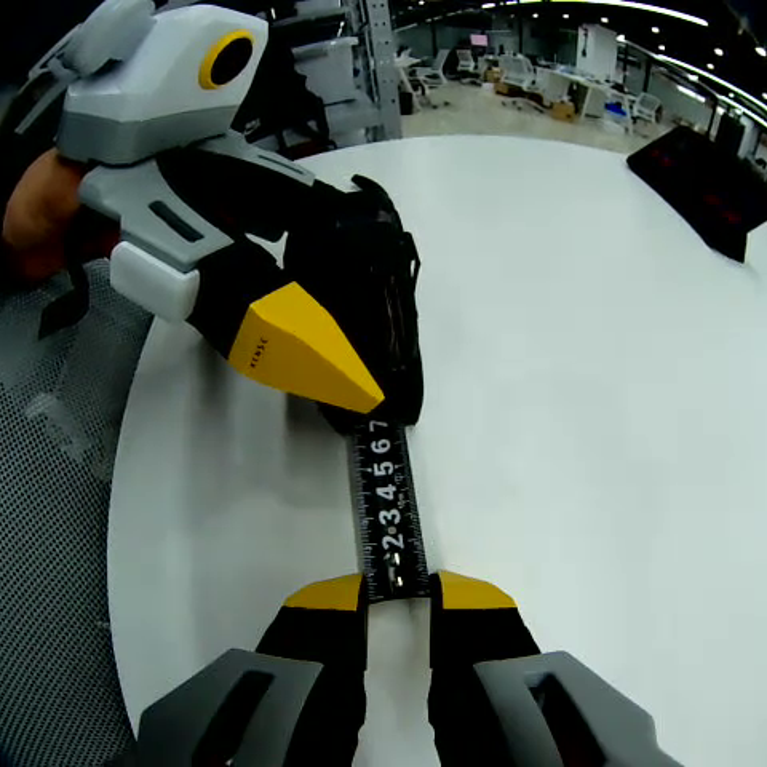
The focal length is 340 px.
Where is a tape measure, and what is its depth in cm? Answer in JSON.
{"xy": [393, 566], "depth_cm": 10.8}
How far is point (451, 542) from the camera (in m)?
0.130
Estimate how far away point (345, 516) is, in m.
0.138
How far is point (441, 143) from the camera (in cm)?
35.7
